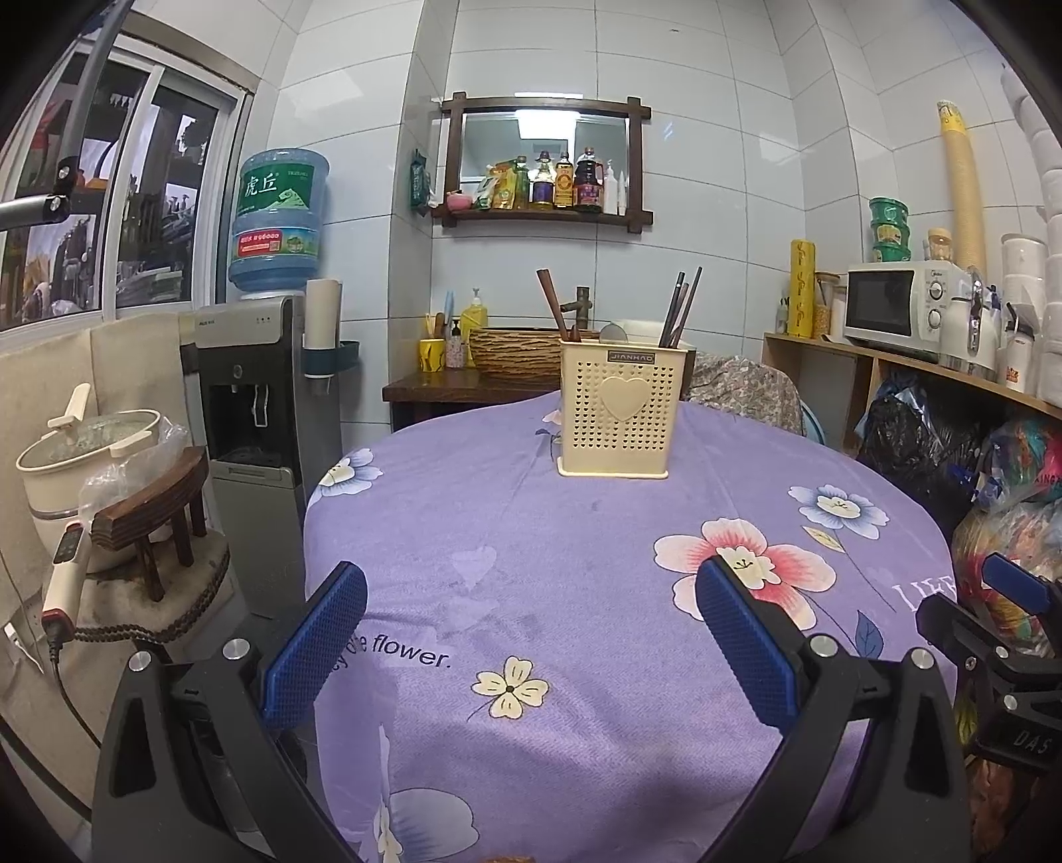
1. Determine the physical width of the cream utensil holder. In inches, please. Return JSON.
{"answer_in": 5.2}
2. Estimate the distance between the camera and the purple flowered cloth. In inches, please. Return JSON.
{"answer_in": 7.3}
